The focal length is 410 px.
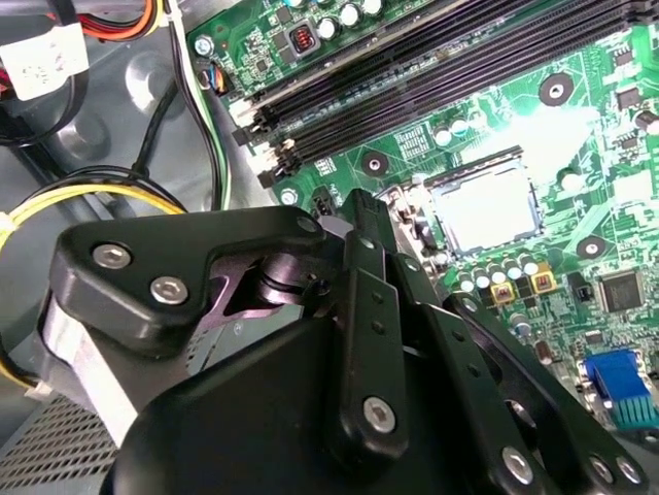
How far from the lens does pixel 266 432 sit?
61mm

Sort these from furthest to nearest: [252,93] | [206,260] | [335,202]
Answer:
1. [335,202]
2. [252,93]
3. [206,260]

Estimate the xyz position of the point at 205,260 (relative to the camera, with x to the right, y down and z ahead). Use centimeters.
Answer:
(-2.6, 0.3, 8.4)

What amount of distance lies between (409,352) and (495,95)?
0.12 meters

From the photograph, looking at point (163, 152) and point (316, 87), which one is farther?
point (163, 152)

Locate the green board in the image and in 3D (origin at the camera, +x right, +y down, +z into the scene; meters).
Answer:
(412,144), at (0.036, -0.043, 0.174)

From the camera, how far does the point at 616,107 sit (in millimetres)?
154

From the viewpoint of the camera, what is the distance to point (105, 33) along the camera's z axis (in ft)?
0.45

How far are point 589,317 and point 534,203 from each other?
0.07 meters

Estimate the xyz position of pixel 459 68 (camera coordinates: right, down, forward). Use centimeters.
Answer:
(4.9, -6.7, 15.3)

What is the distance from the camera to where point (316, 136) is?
174 mm

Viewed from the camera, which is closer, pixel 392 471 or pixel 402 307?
pixel 392 471

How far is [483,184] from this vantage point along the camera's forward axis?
0.17 metres

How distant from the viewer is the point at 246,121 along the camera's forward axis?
160 millimetres

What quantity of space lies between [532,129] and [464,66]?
0.04 m

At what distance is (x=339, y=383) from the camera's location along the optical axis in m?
0.07

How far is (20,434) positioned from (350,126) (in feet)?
0.57

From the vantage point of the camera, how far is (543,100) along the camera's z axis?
157mm
